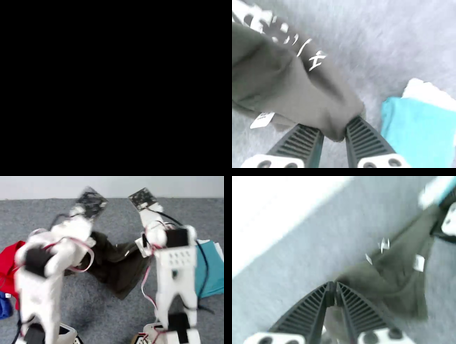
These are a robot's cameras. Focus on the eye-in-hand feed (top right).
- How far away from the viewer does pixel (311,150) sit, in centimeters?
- around 9.2 centimeters
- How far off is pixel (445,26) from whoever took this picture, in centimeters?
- around 35.4 centimeters
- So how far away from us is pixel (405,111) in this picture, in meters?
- around 0.292 meters
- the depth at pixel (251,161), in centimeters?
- around 7.8 centimeters
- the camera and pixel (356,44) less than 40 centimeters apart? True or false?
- true
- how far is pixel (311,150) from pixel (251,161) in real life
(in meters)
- around 0.030 meters
